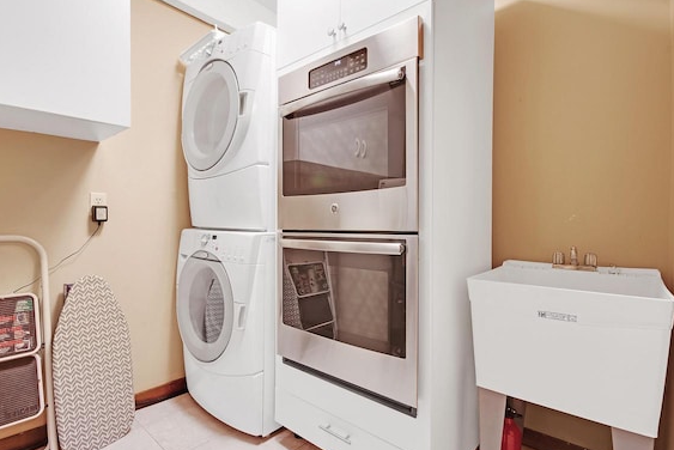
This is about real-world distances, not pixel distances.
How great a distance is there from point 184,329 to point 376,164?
4.52 ft

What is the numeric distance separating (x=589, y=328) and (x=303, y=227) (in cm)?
99

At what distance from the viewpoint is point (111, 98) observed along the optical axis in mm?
1332

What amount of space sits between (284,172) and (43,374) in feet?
4.68

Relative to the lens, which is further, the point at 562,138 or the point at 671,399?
the point at 562,138

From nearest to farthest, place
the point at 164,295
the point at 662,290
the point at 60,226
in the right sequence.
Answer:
the point at 662,290, the point at 60,226, the point at 164,295

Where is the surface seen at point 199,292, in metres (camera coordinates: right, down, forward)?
(-0.75, 0.37, 1.84)

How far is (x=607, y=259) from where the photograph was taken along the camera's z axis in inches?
56.0

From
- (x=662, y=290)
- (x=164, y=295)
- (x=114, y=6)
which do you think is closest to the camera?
(x=662, y=290)

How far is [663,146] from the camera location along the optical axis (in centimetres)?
134

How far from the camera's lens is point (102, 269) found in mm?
1748

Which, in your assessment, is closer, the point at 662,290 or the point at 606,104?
the point at 662,290

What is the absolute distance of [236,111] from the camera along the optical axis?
161 centimetres

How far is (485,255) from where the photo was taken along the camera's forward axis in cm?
153

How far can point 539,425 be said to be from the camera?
1568mm

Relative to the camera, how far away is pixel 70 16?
1226 mm

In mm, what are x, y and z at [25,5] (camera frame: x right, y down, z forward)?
(-1047, -737, 1131)

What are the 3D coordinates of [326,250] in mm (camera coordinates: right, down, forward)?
(-45, 100, 1319)

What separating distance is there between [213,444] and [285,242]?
39.8 inches

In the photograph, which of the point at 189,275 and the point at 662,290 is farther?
the point at 189,275

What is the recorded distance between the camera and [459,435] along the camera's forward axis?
127 centimetres

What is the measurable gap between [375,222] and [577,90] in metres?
1.07

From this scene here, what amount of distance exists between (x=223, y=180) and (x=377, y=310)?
100 centimetres
